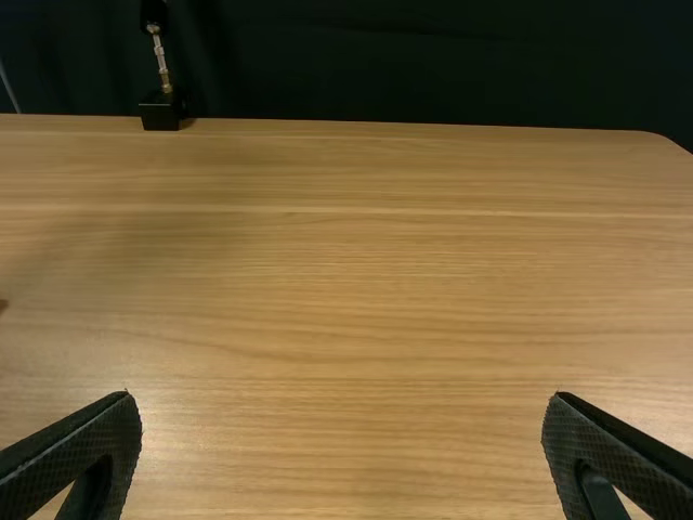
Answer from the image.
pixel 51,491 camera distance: 0.07 meters
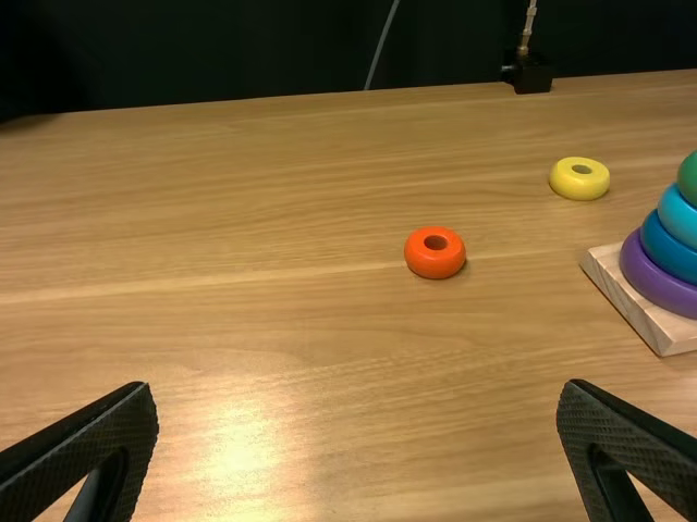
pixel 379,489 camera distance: 0.20 meters
